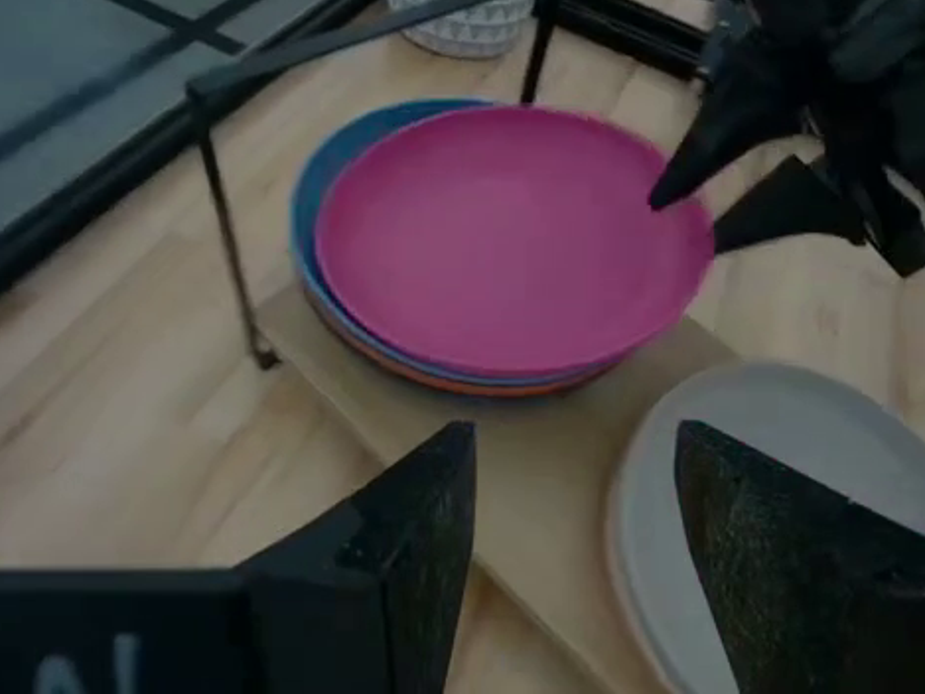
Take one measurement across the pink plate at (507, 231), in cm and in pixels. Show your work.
Physical size ≈ 19.1 cm
Opposite edges: (316, 241), (711, 241)
Size in pixels = 711 - 316 = 395 px
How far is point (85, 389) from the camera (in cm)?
32.7
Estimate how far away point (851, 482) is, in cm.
34.3
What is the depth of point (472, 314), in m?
0.312
